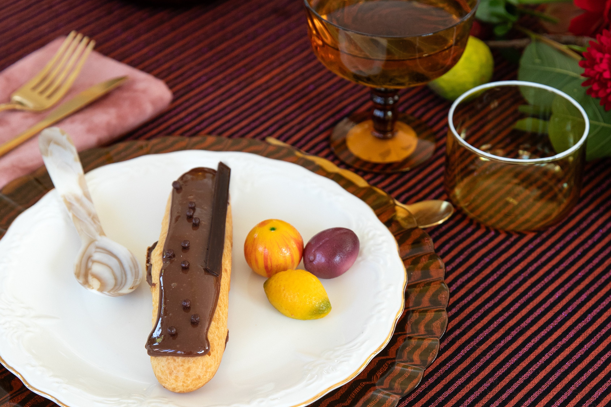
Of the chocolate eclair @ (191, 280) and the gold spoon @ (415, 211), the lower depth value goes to the chocolate eclair.
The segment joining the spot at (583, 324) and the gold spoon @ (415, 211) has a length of 12 centimetres.
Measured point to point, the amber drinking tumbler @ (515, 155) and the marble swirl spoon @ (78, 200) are 27 centimetres apart.
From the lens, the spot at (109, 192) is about 71 centimetres away.
